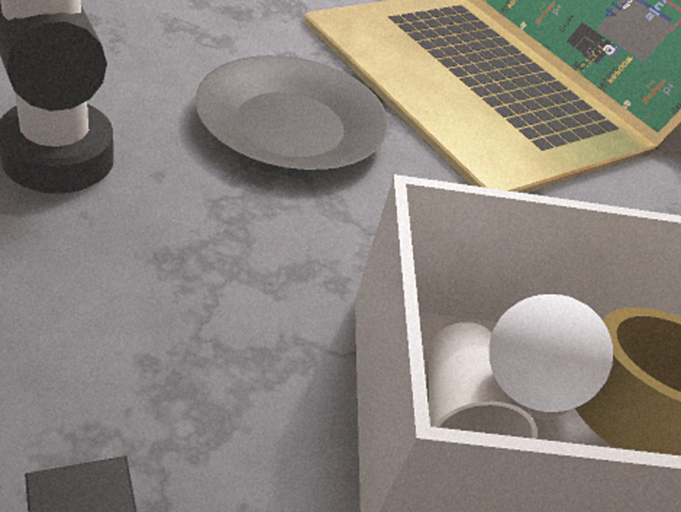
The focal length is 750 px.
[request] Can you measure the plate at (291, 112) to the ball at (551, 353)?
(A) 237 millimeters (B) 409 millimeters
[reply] (B) 409 millimeters
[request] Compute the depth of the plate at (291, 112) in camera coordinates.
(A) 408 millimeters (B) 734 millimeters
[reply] (B) 734 millimeters
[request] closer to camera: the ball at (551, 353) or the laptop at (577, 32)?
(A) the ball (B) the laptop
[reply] (A) the ball
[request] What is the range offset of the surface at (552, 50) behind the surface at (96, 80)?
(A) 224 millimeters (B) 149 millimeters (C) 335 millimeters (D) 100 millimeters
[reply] (C) 335 millimeters
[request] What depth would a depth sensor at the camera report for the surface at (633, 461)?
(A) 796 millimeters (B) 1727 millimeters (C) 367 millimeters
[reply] (C) 367 millimeters
